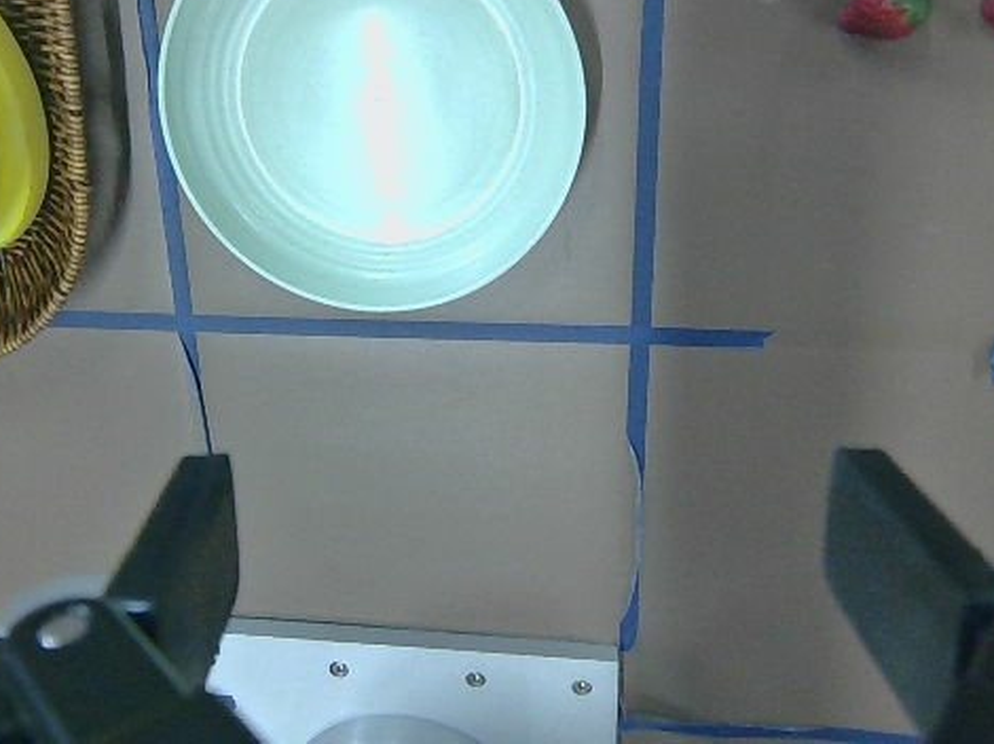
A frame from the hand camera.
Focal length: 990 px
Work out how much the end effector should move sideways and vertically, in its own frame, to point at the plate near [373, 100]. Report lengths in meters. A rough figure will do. 0.06 m to the left, 0.04 m up
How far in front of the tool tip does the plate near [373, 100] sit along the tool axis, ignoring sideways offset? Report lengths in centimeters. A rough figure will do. 32 cm
